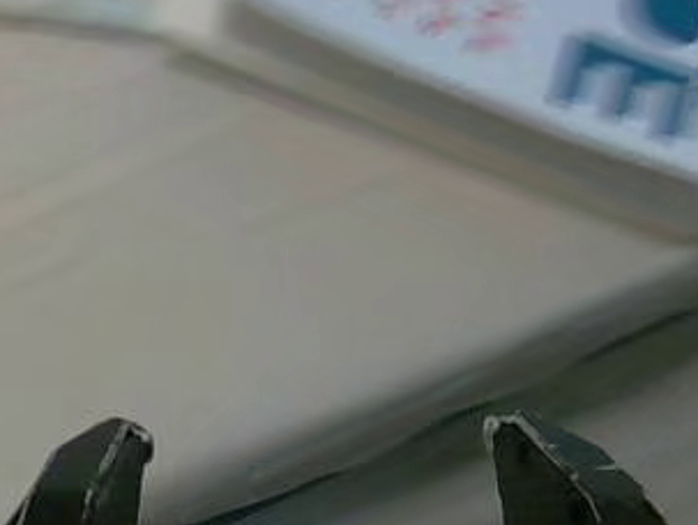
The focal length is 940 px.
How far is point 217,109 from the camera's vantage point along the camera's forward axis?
1.064 ft

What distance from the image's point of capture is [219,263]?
0.315 metres

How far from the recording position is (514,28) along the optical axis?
28.3cm

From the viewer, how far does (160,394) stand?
0.990 feet

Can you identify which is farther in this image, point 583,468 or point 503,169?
point 503,169

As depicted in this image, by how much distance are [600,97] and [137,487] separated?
0.214 metres

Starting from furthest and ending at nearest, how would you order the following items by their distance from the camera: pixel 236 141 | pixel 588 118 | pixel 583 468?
pixel 236 141, pixel 588 118, pixel 583 468

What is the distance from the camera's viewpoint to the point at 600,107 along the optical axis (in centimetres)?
28.2

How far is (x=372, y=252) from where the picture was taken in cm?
32.5

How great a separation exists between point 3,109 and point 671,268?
24.0 centimetres

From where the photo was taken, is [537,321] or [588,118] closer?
[588,118]

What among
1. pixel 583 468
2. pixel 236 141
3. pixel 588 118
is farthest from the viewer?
pixel 236 141

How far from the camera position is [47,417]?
293 mm

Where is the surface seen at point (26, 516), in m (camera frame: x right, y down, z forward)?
(-0.029, 0.023, 0.081)

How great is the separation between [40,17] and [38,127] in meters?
0.038

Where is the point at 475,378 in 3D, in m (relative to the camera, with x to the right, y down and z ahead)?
(0.044, 0.042, 0.334)

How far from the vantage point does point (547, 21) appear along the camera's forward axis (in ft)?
0.936

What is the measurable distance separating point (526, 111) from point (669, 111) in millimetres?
42

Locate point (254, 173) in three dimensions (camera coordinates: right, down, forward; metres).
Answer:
(-0.033, -0.030, 0.322)

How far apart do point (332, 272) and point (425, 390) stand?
0.052m

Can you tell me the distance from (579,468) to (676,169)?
20.9cm

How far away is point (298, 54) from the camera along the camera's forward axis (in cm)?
32.7

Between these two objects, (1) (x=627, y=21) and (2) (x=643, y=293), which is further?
(2) (x=643, y=293)
